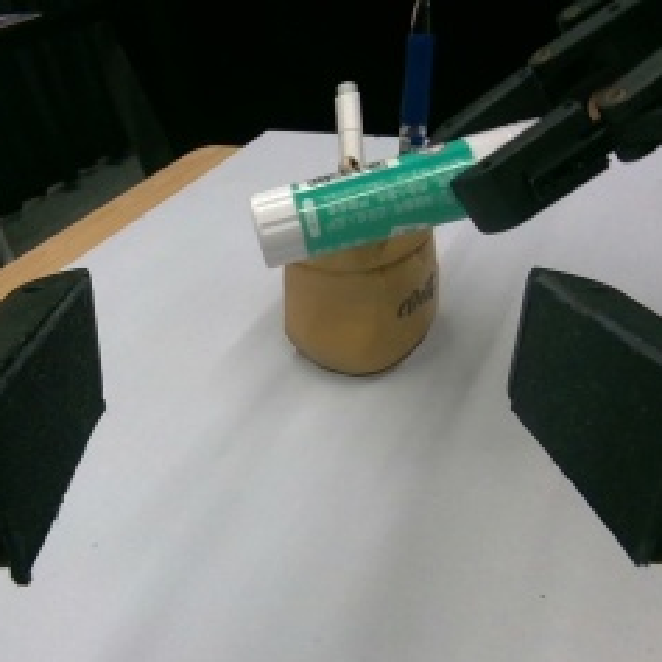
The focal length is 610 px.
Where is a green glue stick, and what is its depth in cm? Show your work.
Position in the image: (333, 213)
Edges: (390, 160), (409, 230)
Apparent span = √((409 - 390)² + (230 - 160)²) = 73 px
Real span ≈ 2.3 cm
Depth = focal length × real span / apparent span = 610 × 2.3 / 73 = 19.2 cm
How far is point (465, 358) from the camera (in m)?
0.303
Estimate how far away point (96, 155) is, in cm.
267.9
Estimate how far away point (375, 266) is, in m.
0.270
